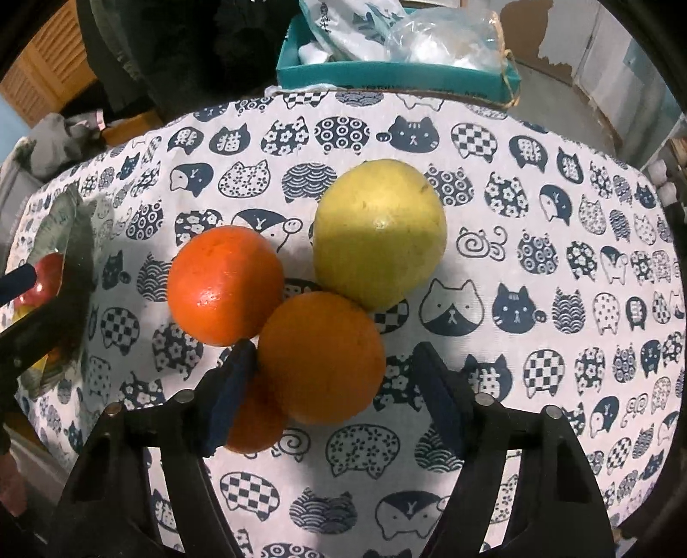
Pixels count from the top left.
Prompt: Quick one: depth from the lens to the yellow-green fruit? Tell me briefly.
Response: 108 mm, roughly.

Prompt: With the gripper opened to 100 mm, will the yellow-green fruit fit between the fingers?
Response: yes

